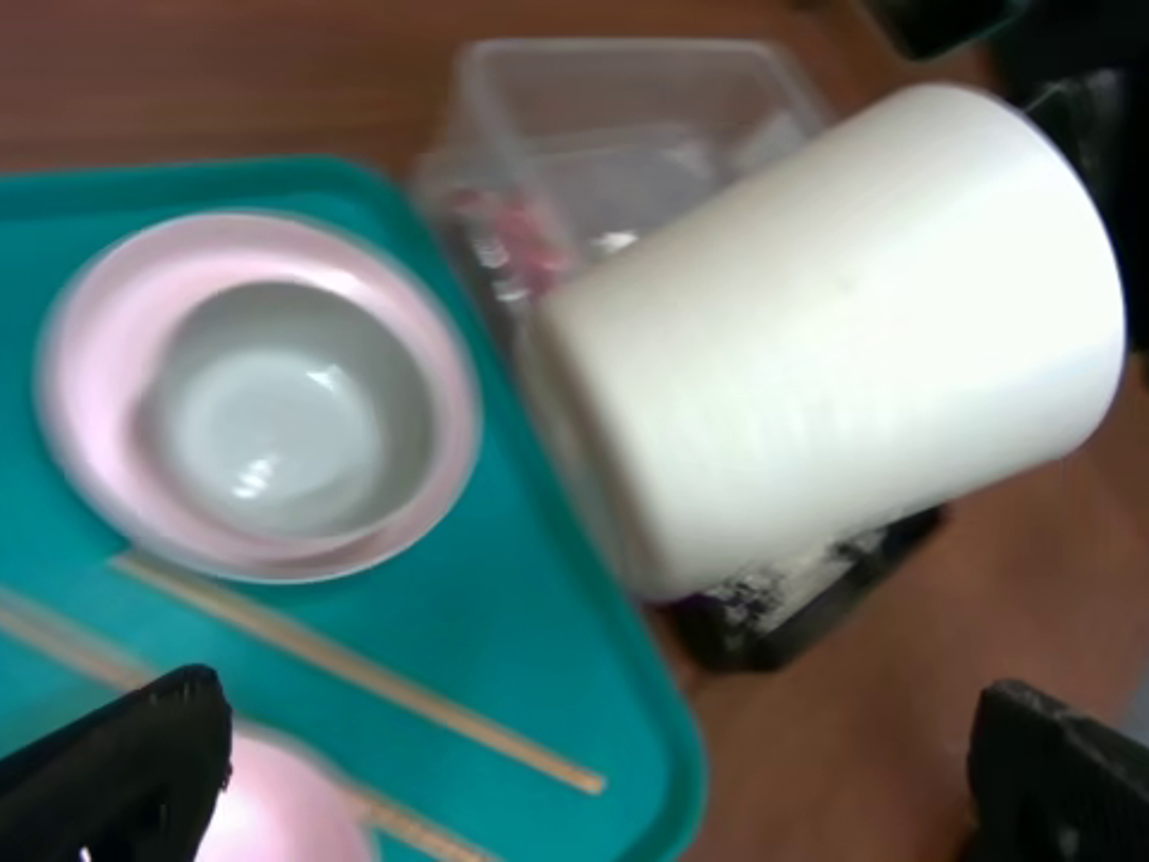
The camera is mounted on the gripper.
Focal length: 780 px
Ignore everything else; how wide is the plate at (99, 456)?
around 7.6in
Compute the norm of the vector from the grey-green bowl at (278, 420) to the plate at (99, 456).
around 3.0in
